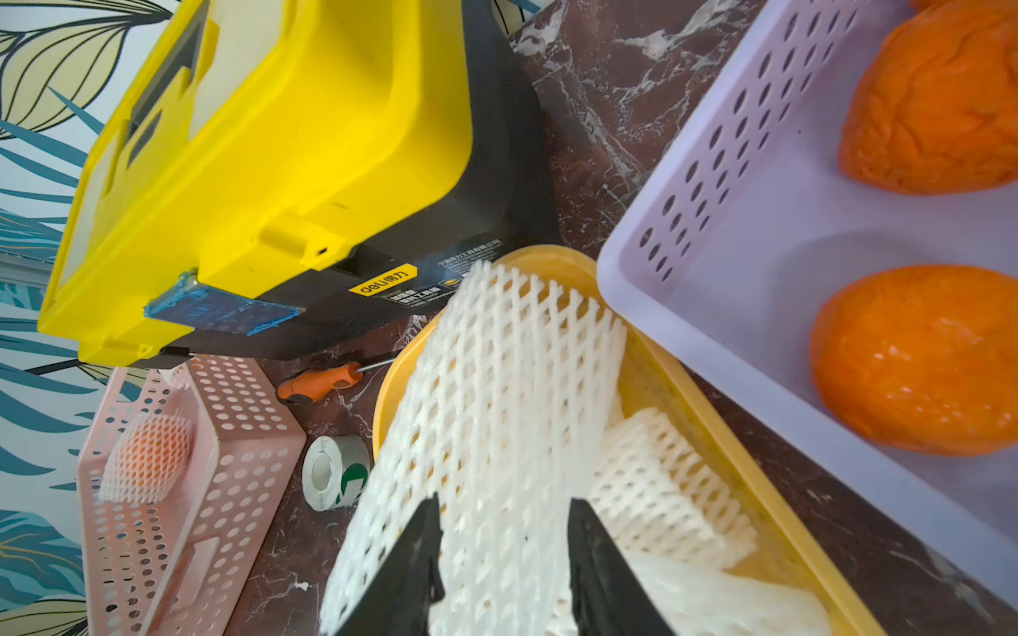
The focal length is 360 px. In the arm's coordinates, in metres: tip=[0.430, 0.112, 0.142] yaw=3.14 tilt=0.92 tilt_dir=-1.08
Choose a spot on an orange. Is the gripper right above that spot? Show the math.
Orange: at (913, 347)
Going straight down, the gripper lands at: (620, 477)
Offset right in the picture ~ 0.110 m
Offset up in the picture ~ 0.046 m
Picture right, in the arm's axes = (cos(yaw), sin(yaw)) = (cos(3.14), sin(3.14)) = (-1.000, 0.002)
Picture up, in the arm's axes = (-sin(yaw), cos(yaw)) = (-0.002, -1.000)
Move = offset right * picture right + offset up * picture up = 0.110 * (-1.000, 0.002) + 0.046 * (-0.002, -1.000) = (-0.110, -0.046) m
New position = tip + move = (0.430, 0.112) + (-0.110, -0.046) = (0.320, 0.066) m
Distance to move = sqrt((-0.110)**2 + (-0.046)**2) = 0.119 m
Lined up (within 0.02 m)? 0.119 >= 0.02, so no
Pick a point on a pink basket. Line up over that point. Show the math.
Pink basket: at (245, 451)
Going straight down, the gripper lands at: (620, 477)
Offset right in the picture ~ -0.296 m
Offset up in the picture ~ 0.006 m
Picture right, in the arm's axes = (cos(yaw), sin(yaw)) = (cos(3.14), sin(3.14)) = (-1.000, 0.002)
Picture up, in the arm's axes = (-sin(yaw), cos(yaw)) = (-0.002, -1.000)
Move = offset right * picture right + offset up * picture up = -0.296 * (-1.000, 0.002) + 0.006 * (-0.002, -1.000) = (0.296, -0.007) m
New position = tip + move = (0.430, 0.112) + (0.296, -0.007) = (0.726, 0.105) m
Distance to move = sqrt(0.296**2 + (-0.007)**2) = 0.296 m
Lined up to begin with (within 0.02 m)? 0.296 >= 0.02, so no
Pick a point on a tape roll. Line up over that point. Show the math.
Tape roll: at (337, 465)
Going straight down, the gripper lands at: (620, 477)
Offset right in the picture ~ -0.214 m
Offset up in the picture ~ -0.001 m
Picture right, in the arm's axes = (cos(yaw), sin(yaw)) = (cos(3.14), sin(3.14)) = (-1.000, 0.002)
Picture up, in the arm's axes = (-sin(yaw), cos(yaw)) = (-0.002, -1.000)
Move = offset right * picture right + offset up * picture up = -0.214 * (-1.000, 0.002) + (-0.001) * (-0.002, -1.000) = (0.214, 0.001) m
New position = tip + move = (0.430, 0.112) + (0.214, 0.001) = (0.644, 0.113) m
Distance to move = sqrt(0.214**2 + 0.001**2) = 0.214 m
Lined up to begin with (within 0.02 m)? 0.214 >= 0.02, so no
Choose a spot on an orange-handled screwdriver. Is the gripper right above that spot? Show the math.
Orange-handled screwdriver: at (313, 382)
Going straight down, the gripper lands at: (620, 477)
Offset right in the picture ~ -0.264 m
Offset up in the picture ~ 0.062 m
Picture right, in the arm's axes = (cos(yaw), sin(yaw)) = (cos(3.14), sin(3.14)) = (-1.000, 0.002)
Picture up, in the arm's axes = (-sin(yaw), cos(yaw)) = (-0.002, -1.000)
Move = offset right * picture right + offset up * picture up = -0.264 * (-1.000, 0.002) + 0.062 * (-0.002, -1.000) = (0.264, -0.063) m
New position = tip + move = (0.430, 0.112) + (0.264, -0.063) = (0.694, 0.049) m
Distance to move = sqrt(0.264**2 + (-0.063)**2) = 0.271 m
Lined up (within 0.02 m)? 0.271 >= 0.02, so no
